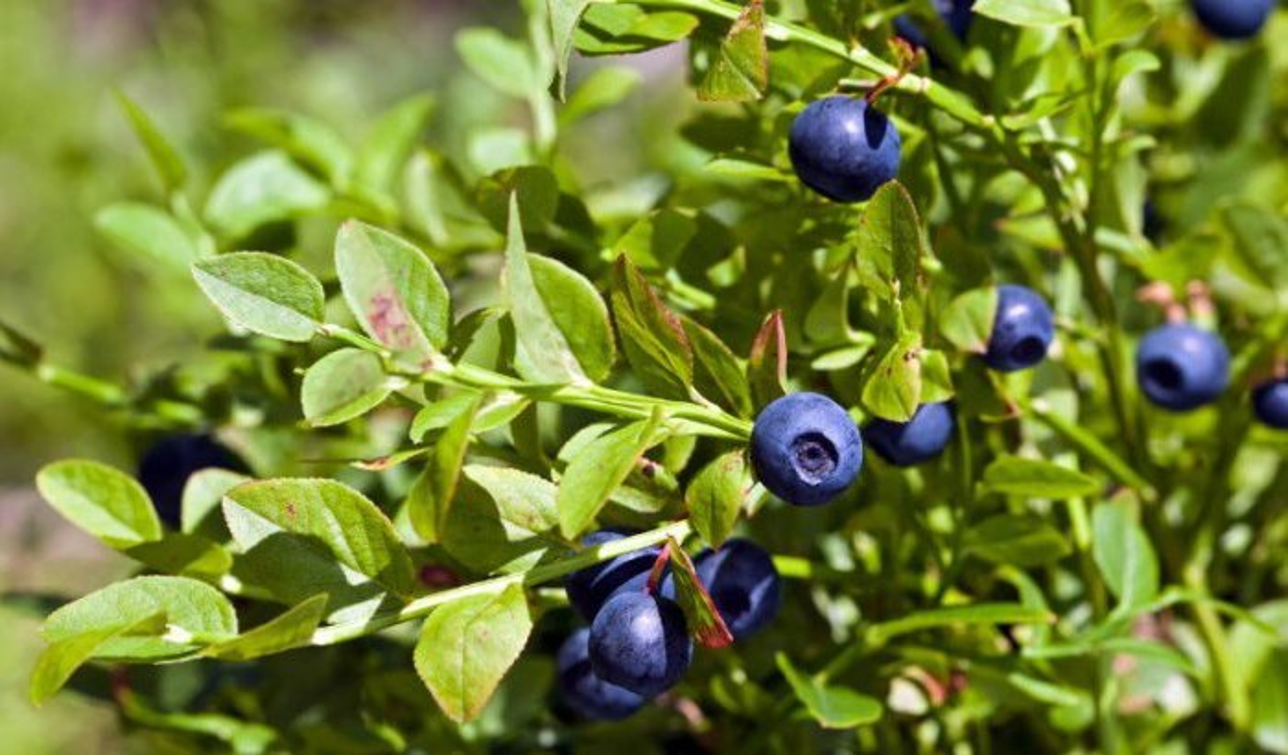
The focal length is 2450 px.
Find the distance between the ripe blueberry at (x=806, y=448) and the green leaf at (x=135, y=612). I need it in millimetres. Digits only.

55

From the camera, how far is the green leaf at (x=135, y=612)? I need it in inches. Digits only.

7.7

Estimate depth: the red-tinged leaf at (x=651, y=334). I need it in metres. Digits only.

0.195

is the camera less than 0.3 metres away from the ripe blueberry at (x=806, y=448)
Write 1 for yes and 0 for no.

1

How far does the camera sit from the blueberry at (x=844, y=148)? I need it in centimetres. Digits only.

19.8

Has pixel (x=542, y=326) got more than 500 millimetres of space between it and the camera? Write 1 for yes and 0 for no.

0

